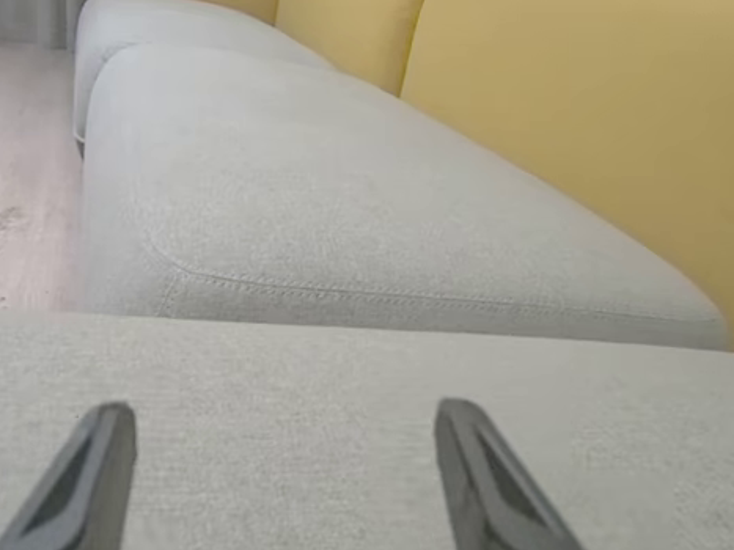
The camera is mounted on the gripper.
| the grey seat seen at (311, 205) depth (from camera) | 651 millimetres. |
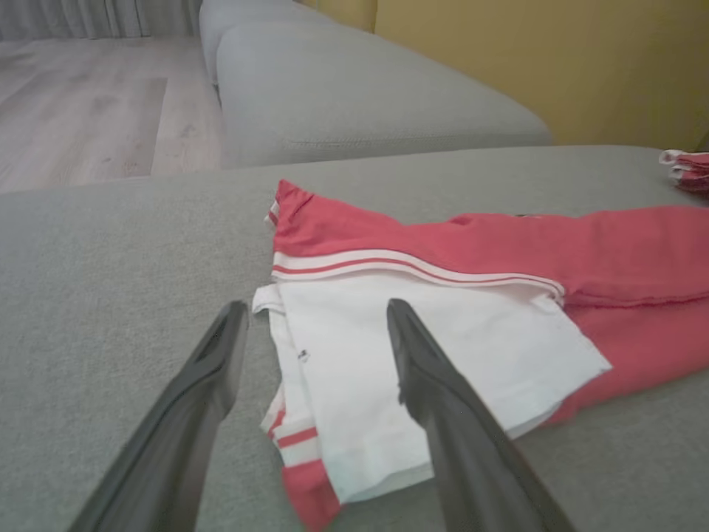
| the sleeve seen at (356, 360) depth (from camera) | 166 millimetres. |
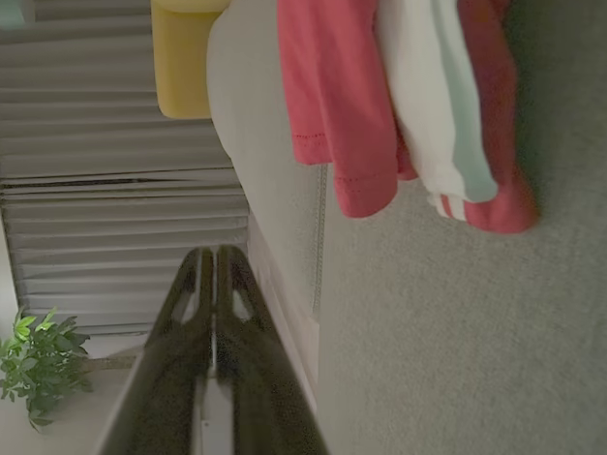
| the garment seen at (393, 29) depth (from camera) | 162 millimetres. |
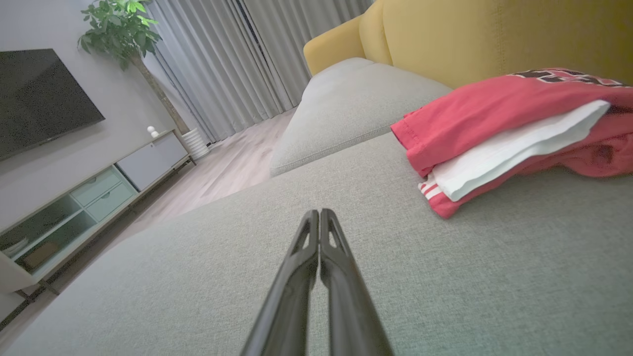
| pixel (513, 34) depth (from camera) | 441 millimetres. |
